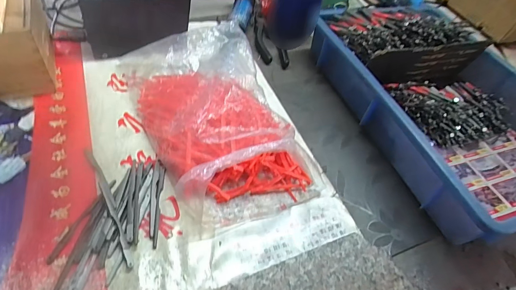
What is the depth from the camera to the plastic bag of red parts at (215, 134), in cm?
42.8
